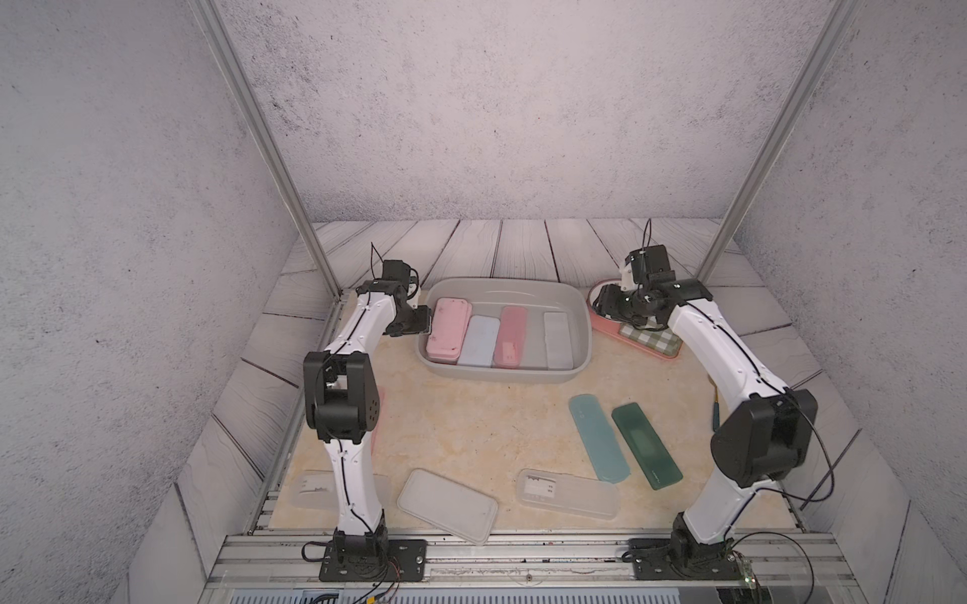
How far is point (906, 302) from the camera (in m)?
0.624
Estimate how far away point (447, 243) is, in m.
1.135
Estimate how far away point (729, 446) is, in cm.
49.8
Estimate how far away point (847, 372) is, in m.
0.736
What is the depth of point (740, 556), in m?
0.740
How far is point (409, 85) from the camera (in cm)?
82.4
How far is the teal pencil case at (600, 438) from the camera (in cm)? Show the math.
Physical size ≈ 21.9 cm
Endpoints: (583, 393), (617, 482)
Apparent size = √((617 - 583)² + (482 - 393)²) = 95 px
Focal length ≈ 380 px
Depth = focal length · physical size / apparent size = 380 · 21.9 / 95 = 87.6 cm
